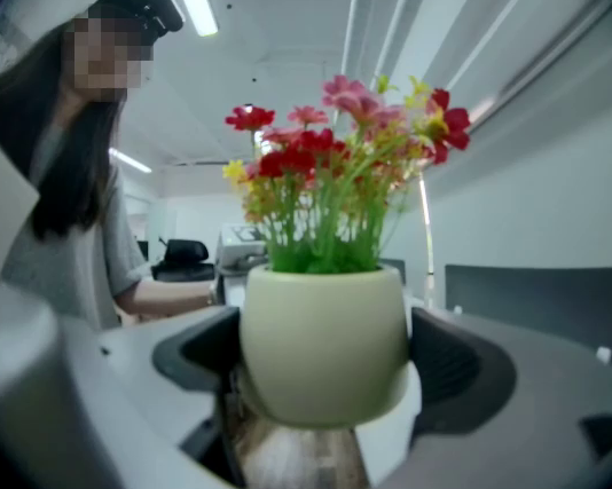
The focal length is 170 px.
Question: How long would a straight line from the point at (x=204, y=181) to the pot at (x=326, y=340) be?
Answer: around 5.33m

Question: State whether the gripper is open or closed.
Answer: The gripper is partly open, with its jaws on either side of a flower pot.

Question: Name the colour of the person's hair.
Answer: The person's hair is black.

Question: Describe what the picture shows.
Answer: A gripper's jaws are around a pale pot of red, pink and yellow flowers in an office-like room, with a long-haired person in a cap standing on the left.

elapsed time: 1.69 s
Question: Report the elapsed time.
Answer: The elapsed time is 1.69 s.

